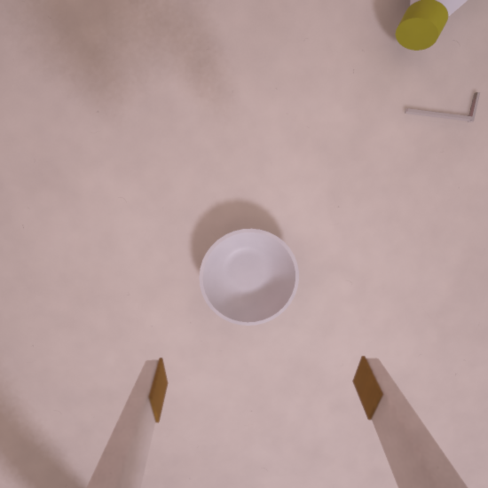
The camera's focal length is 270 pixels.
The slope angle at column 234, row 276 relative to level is 0 deg.
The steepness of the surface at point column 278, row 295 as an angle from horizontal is 54 deg.
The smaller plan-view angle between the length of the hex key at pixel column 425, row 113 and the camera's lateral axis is 6 deg.
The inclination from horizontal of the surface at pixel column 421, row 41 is 90 deg.
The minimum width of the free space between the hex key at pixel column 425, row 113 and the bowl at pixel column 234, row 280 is 156 mm.
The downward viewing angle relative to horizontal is 81 deg.
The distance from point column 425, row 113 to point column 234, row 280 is 222 mm.
